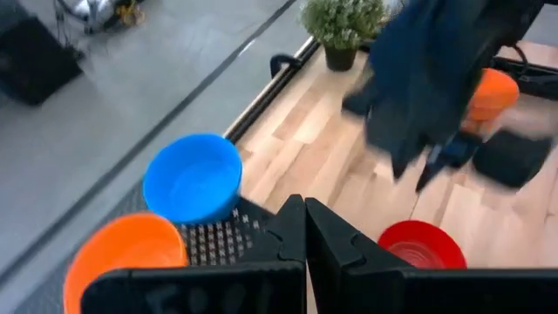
Would a 5.7 cm gap between the fingers be wide enough for the blue mini bowl at <194, 169>?
no
Image question: is the blue mini bowl at <194, 169> up or down from the orange mini bowl at <138, 242>?
up
Tell me which way the blue mini bowl at <194, 169> should move sideways to be centred in the frame.
right
To be horizontally centred in the wrist-camera photo, does the orange mini bowl at <138, 242> need to move right or left?
right
